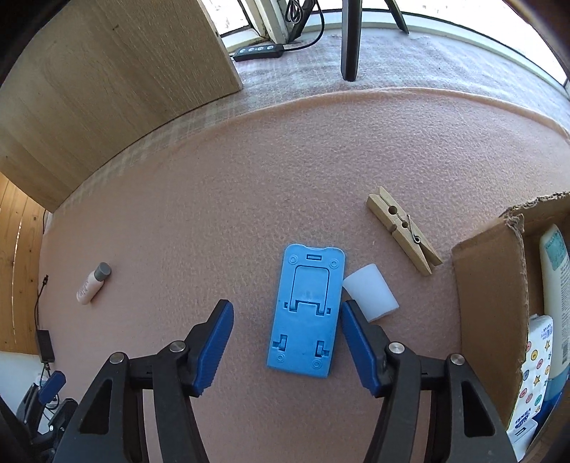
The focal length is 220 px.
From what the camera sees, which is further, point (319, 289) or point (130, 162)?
point (130, 162)

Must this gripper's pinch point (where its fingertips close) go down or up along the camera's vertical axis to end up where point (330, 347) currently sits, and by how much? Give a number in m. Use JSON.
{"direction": "down", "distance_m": 0.019}

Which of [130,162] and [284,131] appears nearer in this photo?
[284,131]

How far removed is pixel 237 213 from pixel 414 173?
0.419ft

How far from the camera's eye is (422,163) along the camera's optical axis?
0.127 m

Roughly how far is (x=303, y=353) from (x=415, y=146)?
0.528 feet

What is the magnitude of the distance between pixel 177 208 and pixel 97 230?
152mm

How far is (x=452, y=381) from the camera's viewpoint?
5.0 centimetres

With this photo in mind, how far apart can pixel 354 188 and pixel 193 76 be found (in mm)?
200

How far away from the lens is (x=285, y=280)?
128mm

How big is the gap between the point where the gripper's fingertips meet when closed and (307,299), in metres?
0.015

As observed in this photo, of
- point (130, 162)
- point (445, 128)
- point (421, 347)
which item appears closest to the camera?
point (421, 347)

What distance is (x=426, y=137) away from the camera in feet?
0.423

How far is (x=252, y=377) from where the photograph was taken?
12.5cm

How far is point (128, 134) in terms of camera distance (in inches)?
8.16

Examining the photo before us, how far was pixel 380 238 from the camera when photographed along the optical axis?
0.409 feet

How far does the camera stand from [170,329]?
14.7 cm

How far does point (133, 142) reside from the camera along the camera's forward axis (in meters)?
0.222

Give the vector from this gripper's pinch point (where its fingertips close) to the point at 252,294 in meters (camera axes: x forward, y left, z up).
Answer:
(0.007, 0.022, 0.006)

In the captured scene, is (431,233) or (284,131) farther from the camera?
(284,131)

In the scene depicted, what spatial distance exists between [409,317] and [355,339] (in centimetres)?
4.7

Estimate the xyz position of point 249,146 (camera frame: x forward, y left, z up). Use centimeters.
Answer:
(16.3, 2.9, 8.1)

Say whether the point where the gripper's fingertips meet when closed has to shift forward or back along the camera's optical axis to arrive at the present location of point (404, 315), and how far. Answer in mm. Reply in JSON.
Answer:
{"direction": "back", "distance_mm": 18}

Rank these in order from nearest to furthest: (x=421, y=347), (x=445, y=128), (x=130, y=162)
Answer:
(x=421, y=347)
(x=445, y=128)
(x=130, y=162)

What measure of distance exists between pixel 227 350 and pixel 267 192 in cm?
11.2

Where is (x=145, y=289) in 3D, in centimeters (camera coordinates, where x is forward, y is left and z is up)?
(16.1, 12.2, -3.6)

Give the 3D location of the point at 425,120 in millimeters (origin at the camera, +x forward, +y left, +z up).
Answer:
(132, -115, 104)
